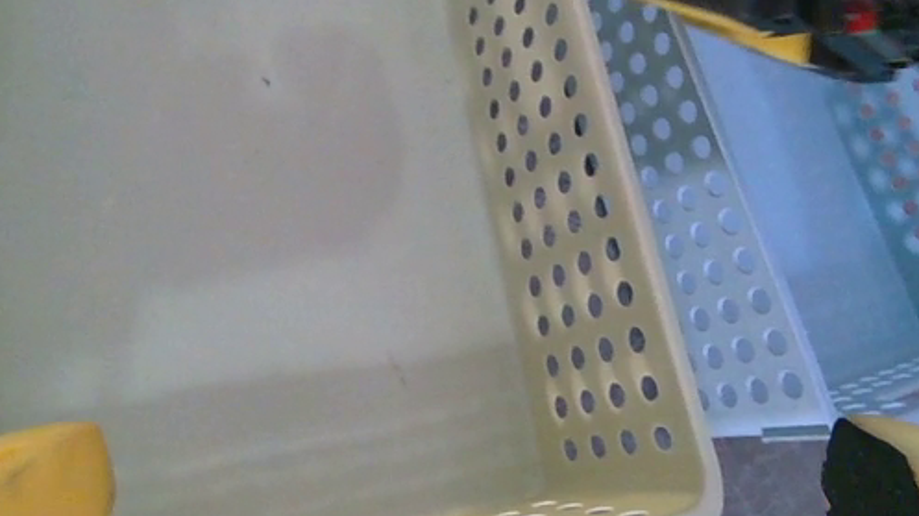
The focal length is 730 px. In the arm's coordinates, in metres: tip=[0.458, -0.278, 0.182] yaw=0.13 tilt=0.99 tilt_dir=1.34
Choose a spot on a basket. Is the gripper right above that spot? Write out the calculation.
Basket: at (254, 180)
Spot straight below the gripper: (224, 500)
Gap right in the picture ≈ -0.004 m
Gap up in the picture ≈ 0.105 m
Picture right, in the arm's axes = (cos(yaw), sin(yaw)) = (cos(0.13), sin(0.13)) = (0.992, 0.130)
Picture up, in the arm's axes = (-sin(yaw), cos(yaw)) = (-0.130, 0.992)
Move = gap right × picture right + gap up × picture up = -0.004 × (0.992, 0.130) + 0.105 × (-0.130, 0.992) = (-0.018, 0.104) m
Goal = tip + move = (0.458, -0.278) + (-0.018, 0.104) = (0.440, -0.174) m
Length of the move = √((-0.018)² + 0.104²) = 0.106 m
Lined up (within 0.02 m)? 0.106 ≥ 0.02, so no
